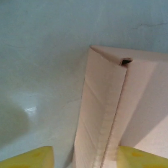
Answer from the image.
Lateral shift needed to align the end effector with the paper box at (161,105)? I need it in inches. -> Right by 1.6 inches.
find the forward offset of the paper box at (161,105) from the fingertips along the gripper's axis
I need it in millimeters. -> 7 millimeters.
